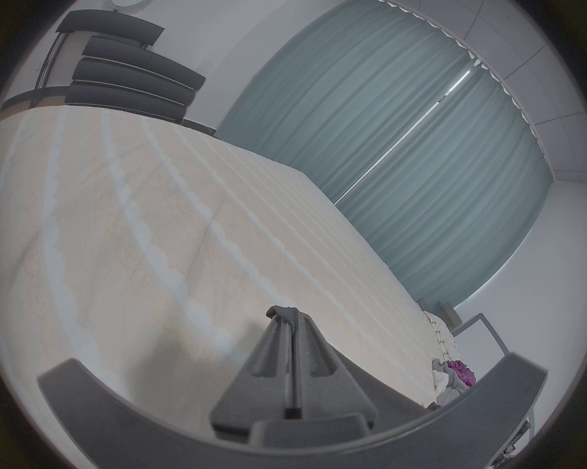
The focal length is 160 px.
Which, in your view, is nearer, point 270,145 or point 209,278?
point 209,278

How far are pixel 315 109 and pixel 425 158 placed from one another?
105.8 cm

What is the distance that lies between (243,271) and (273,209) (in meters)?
0.185

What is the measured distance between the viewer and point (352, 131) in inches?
46.01

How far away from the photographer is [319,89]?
1157mm

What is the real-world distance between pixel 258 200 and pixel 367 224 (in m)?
1.218

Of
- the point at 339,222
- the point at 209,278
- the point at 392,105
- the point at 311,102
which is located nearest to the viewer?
the point at 209,278

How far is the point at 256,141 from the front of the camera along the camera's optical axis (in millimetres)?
1510

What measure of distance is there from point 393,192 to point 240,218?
134.7cm

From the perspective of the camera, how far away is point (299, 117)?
1.296 m

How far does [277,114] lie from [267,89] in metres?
0.368

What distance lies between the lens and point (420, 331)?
54.3 centimetres

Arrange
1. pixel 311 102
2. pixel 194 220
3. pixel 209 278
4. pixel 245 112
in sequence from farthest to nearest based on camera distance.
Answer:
1. pixel 245 112
2. pixel 311 102
3. pixel 194 220
4. pixel 209 278

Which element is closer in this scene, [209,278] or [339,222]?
[209,278]

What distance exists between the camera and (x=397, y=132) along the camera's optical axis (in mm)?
1029

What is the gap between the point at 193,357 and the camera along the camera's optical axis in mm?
76

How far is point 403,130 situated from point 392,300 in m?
1.339

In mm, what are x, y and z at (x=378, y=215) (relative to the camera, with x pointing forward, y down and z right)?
(1247, -162, 721)

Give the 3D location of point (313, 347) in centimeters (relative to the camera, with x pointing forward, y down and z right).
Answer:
(6.2, 5.1, 0.9)

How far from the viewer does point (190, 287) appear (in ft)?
0.356

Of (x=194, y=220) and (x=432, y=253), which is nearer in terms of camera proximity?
(x=194, y=220)

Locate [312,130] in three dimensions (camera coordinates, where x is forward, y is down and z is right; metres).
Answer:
(1.287, -0.948, 0.174)

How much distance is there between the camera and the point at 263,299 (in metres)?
0.152
